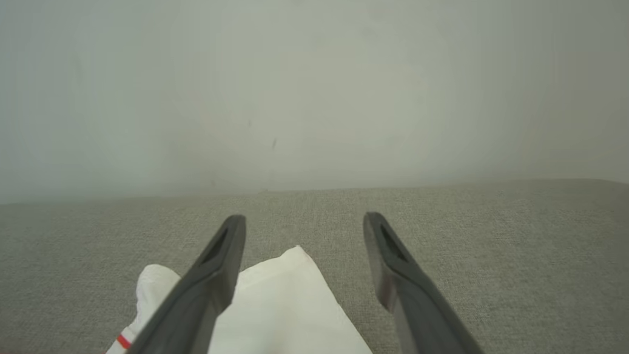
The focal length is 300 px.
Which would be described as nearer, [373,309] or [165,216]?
[373,309]

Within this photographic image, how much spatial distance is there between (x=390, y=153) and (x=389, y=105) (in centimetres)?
6.1

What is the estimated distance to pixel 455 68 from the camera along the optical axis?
1.055 ft

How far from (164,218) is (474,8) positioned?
0.344 meters

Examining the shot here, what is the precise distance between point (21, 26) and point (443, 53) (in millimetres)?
450

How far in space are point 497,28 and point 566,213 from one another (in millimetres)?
194

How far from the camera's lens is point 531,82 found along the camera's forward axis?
32.5cm

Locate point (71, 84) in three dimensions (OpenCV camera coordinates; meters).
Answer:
(-0.281, -0.107, 0.340)

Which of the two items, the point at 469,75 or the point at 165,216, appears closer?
the point at 165,216

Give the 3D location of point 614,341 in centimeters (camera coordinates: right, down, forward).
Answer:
(15.7, 8.6, 14.2)

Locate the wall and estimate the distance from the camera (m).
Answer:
(316, 65), 0.325 m

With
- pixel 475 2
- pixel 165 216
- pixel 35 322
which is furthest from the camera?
pixel 475 2

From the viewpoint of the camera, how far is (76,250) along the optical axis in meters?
0.196

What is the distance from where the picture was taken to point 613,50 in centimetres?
31.1

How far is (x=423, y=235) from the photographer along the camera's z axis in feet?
0.685

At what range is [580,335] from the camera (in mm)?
145

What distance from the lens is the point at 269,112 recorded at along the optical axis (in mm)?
350

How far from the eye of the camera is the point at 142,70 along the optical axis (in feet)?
1.080
